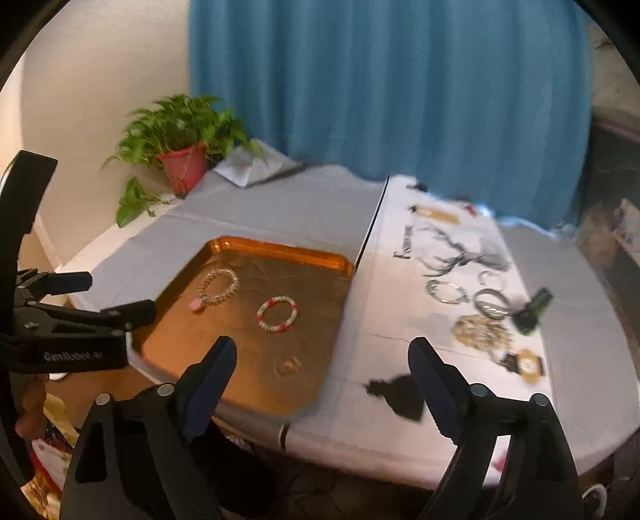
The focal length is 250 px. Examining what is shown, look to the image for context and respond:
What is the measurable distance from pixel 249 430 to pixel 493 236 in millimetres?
594

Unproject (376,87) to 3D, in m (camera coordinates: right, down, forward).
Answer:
(0.142, -0.466, 0.488)

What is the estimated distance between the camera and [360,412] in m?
0.20

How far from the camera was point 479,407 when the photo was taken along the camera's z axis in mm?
61

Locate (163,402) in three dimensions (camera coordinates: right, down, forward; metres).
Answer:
(-0.052, 0.044, 0.061)

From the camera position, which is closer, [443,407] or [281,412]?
[443,407]

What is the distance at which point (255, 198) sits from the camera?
576 mm

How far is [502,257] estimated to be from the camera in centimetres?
40.5

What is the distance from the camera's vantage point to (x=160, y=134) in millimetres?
466

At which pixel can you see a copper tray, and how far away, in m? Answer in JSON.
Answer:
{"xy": [320, 256], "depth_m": 0.380}

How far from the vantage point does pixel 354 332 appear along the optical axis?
0.923 feet

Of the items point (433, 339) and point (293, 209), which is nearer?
point (433, 339)

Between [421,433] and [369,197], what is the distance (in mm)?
528

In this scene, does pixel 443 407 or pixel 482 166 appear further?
pixel 482 166

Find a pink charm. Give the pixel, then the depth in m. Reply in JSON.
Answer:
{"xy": [218, 286], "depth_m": 0.335}

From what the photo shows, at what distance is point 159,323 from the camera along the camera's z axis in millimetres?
277

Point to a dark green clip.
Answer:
(533,310)

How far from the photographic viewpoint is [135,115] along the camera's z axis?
1.474 feet

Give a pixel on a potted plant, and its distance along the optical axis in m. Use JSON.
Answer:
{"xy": [179, 148], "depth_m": 0.531}

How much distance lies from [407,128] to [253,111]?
457mm

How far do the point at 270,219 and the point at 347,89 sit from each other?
1.464ft
